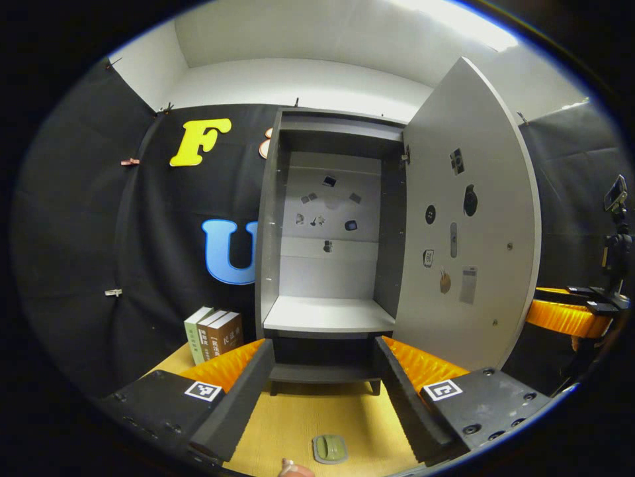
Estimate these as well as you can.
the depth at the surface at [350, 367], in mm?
About 545 mm.

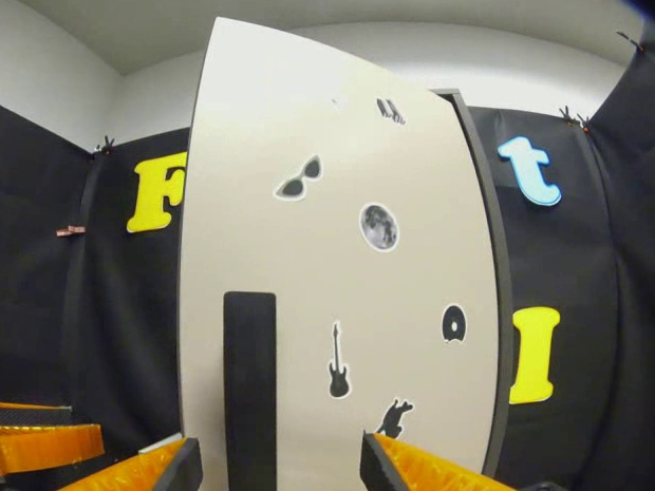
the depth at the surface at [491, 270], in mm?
About 395 mm.

